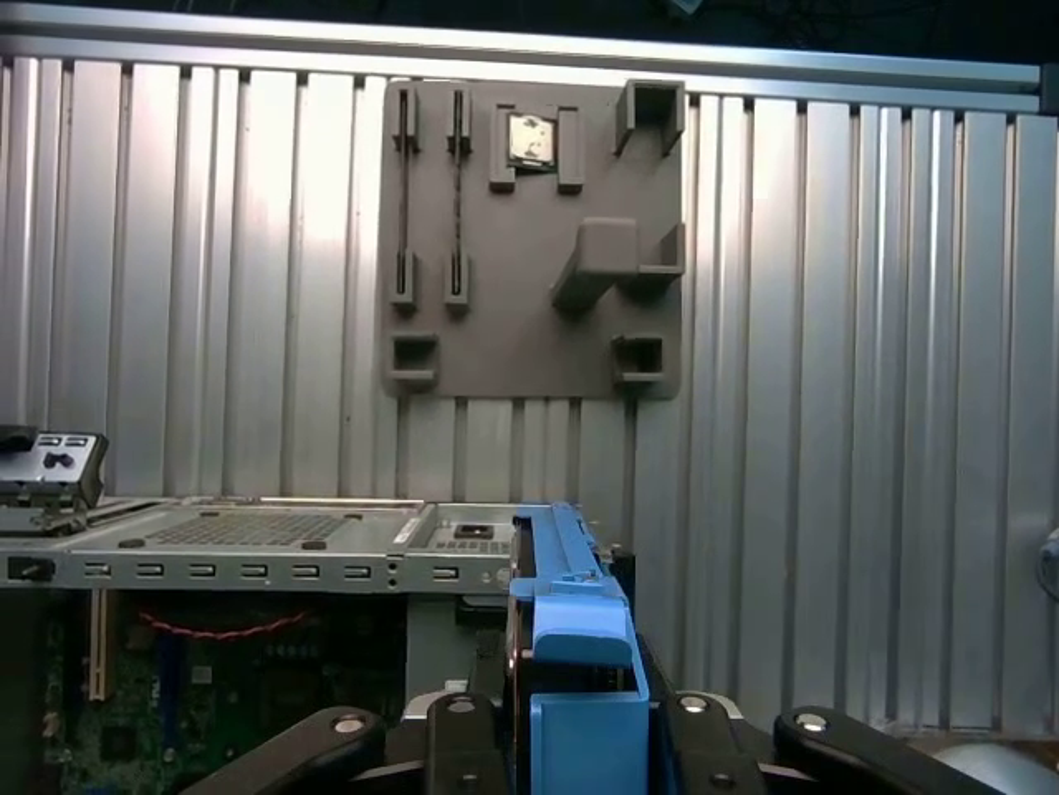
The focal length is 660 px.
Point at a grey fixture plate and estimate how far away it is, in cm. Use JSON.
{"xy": [493, 340], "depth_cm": 45.3}
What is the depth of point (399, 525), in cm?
35.1
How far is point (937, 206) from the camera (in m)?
0.478
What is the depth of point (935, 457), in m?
0.474
